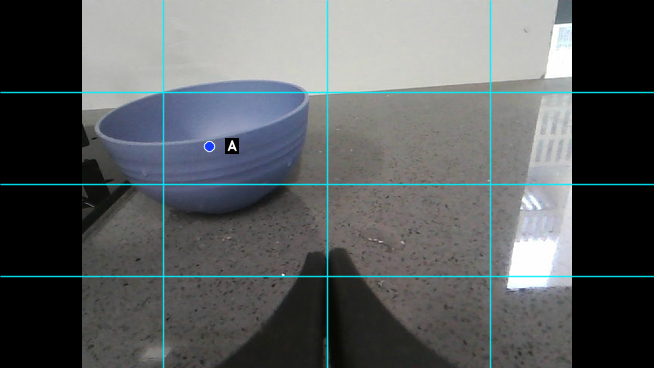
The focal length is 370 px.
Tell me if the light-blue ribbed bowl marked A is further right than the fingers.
nope
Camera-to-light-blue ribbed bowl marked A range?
About 21.5 cm from the camera.
